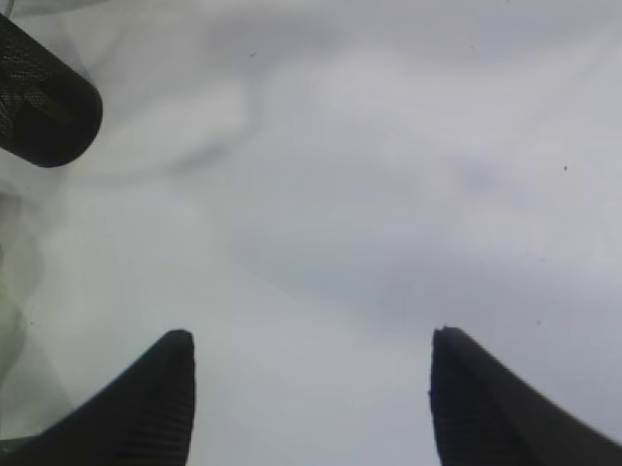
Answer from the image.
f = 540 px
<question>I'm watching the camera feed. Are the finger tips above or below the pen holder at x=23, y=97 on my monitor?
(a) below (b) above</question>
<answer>a</answer>
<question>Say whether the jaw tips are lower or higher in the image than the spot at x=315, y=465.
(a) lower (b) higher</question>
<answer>b</answer>
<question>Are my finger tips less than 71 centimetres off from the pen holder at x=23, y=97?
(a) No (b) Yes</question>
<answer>b</answer>
